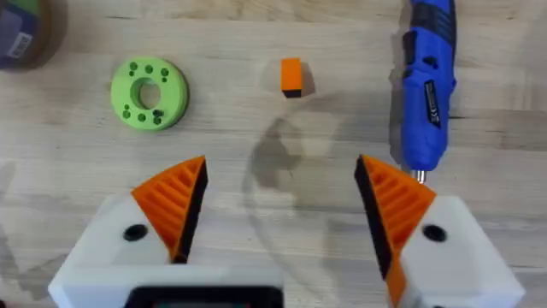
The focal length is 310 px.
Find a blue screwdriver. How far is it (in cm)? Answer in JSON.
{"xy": [430, 37], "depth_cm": 32.5}
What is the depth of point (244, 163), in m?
0.387
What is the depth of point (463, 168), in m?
0.368
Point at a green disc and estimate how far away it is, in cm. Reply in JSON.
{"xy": [143, 69], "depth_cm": 36.6}
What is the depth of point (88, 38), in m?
0.390
